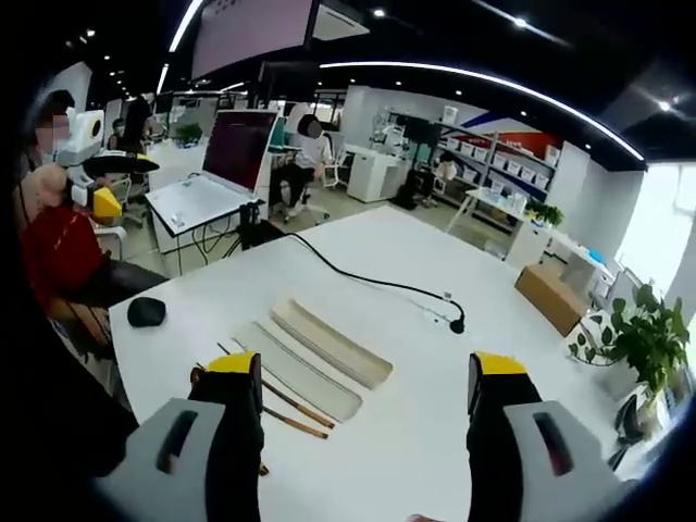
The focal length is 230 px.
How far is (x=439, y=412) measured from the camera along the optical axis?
29.6cm

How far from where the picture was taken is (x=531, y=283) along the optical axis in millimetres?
646

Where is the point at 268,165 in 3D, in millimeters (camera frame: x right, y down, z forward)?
(-892, -859, 1995)

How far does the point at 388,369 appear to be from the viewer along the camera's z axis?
1.109 ft

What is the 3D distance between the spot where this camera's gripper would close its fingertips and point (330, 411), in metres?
0.23

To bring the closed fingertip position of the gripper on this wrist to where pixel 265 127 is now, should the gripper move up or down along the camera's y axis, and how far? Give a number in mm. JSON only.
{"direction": "up", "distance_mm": 392}

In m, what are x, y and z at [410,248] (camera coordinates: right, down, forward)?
(0.177, -0.020, 0.794)

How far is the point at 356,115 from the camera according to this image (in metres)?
5.33

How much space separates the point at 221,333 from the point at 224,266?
0.677 ft

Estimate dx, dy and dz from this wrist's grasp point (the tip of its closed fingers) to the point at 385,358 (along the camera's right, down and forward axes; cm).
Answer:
(3.5, 13.3, 25.7)

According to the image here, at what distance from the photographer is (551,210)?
2.24 metres

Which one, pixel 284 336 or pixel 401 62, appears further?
pixel 401 62

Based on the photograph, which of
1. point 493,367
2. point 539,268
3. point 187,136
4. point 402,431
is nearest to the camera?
point 493,367

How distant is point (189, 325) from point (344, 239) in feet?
1.71

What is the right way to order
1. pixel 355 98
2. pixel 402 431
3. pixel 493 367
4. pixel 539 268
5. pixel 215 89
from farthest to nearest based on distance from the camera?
pixel 355 98 → pixel 215 89 → pixel 539 268 → pixel 402 431 → pixel 493 367

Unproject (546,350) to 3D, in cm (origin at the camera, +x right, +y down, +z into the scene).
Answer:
(51.9, 26.9, 44.1)

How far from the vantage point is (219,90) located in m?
3.14

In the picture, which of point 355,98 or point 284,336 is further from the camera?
point 355,98

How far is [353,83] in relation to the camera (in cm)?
506.6

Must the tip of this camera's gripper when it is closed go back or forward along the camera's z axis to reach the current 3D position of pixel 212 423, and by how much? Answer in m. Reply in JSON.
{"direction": "back", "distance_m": 0.079}

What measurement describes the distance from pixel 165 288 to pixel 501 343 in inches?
31.41

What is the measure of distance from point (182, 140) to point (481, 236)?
464.2 cm

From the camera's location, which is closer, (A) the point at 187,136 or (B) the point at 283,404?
(B) the point at 283,404

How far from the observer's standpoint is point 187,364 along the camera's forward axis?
0.26 metres

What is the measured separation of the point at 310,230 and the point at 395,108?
6072mm

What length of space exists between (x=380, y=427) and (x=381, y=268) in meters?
0.43

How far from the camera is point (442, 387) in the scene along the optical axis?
34.1cm
